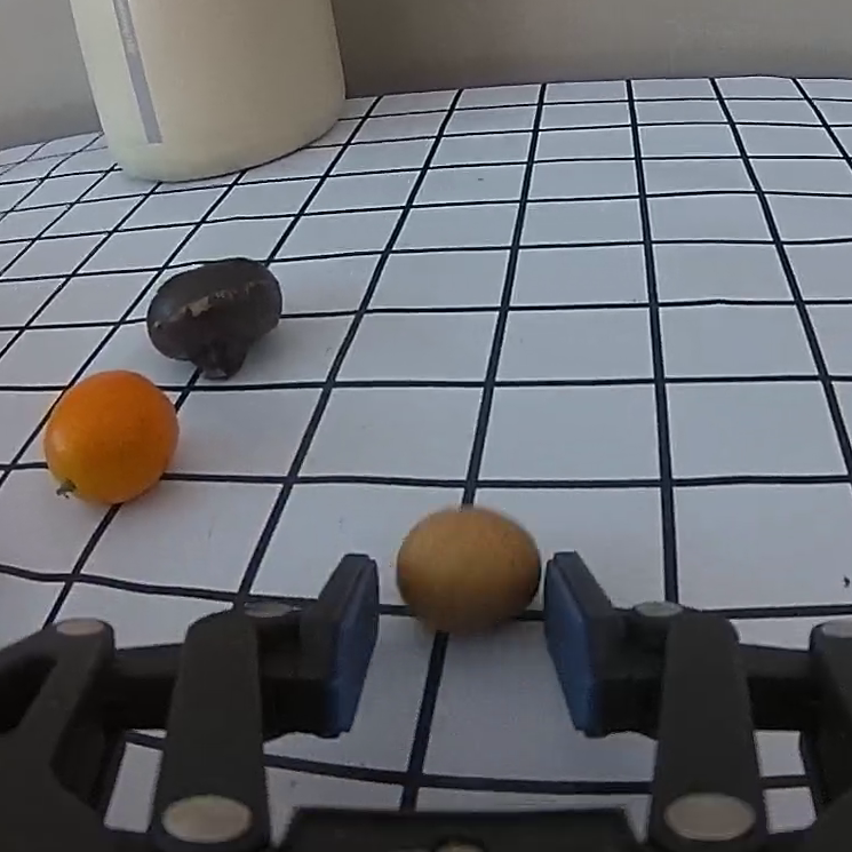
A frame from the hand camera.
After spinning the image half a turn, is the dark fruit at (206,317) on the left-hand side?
No.
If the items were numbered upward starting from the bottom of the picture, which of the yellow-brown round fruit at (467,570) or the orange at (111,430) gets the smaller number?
The yellow-brown round fruit.
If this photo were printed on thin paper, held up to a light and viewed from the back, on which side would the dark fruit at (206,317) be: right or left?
Right.
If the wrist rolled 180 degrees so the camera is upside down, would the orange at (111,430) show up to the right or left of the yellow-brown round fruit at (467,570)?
Right.
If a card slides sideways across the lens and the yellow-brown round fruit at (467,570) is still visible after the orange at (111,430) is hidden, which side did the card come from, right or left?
Left.
